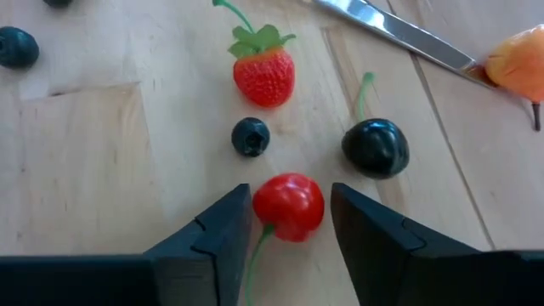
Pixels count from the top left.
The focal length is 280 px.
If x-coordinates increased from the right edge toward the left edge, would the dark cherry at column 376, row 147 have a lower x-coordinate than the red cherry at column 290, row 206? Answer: Yes.
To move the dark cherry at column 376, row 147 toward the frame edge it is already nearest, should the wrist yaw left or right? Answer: Left.
